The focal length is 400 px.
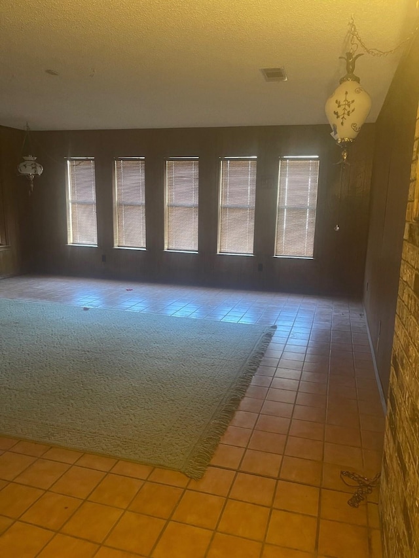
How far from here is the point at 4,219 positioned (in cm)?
649

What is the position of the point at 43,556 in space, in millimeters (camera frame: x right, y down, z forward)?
(-624, 1044, 1505)

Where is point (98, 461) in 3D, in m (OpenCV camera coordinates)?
(-0.57, 0.94, 2.07)

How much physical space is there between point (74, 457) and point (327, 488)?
1287 millimetres

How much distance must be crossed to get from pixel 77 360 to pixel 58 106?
3196 millimetres

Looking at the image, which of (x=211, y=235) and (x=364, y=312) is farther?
(x=211, y=235)

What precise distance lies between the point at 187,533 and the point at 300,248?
4.77 meters

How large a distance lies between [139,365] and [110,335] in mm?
817

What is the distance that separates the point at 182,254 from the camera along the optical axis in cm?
636

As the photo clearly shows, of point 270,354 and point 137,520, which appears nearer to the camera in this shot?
point 137,520

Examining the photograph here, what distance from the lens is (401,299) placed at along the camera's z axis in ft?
5.22

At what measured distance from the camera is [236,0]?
7.29ft

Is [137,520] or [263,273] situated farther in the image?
[263,273]

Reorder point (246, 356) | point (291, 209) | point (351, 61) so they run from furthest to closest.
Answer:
point (291, 209), point (246, 356), point (351, 61)

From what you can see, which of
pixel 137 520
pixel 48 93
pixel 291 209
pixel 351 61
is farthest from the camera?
pixel 291 209

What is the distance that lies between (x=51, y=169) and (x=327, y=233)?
4598mm

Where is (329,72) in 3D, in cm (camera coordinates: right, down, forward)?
(101, -174, 337)

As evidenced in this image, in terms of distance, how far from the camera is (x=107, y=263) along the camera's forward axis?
266 inches

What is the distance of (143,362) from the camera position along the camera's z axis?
327 cm

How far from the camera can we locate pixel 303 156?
5.61m

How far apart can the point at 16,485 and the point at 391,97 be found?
13.1 ft

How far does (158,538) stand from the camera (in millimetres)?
1602

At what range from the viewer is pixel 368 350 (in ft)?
12.1
